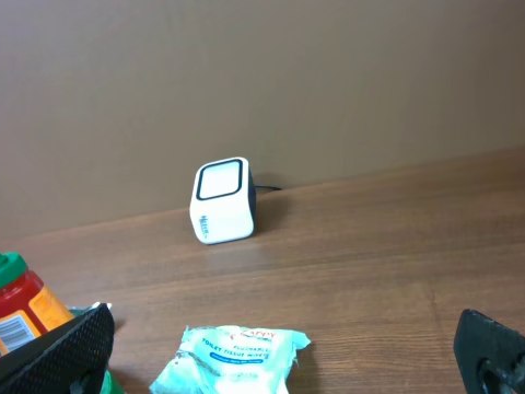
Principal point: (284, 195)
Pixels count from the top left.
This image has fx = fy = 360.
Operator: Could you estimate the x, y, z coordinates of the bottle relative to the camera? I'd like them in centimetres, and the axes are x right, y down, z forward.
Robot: (-20.0, 8.5, 26.5)
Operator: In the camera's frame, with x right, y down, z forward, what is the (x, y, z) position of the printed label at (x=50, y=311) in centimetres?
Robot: (-18.9, 9.4, 28.5)
